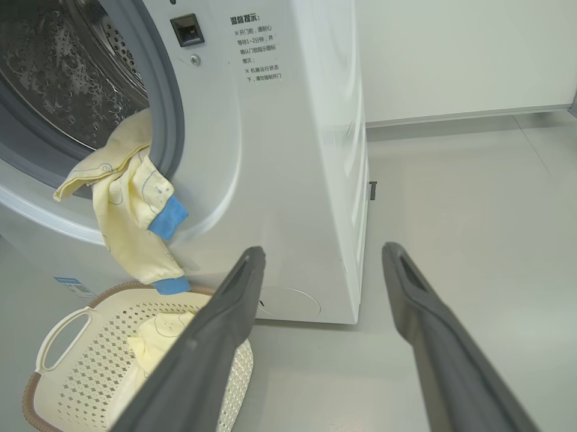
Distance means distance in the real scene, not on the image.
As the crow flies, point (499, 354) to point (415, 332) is 49.0cm.
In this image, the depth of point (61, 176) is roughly 43.8cm.
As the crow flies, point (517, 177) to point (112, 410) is 102.1cm.
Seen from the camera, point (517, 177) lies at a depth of 71.2cm.
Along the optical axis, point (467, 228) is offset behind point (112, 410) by 11.7cm.
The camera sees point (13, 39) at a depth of 47.4cm.
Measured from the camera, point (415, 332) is 7.6cm away.
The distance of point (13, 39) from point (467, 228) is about 86.6cm.
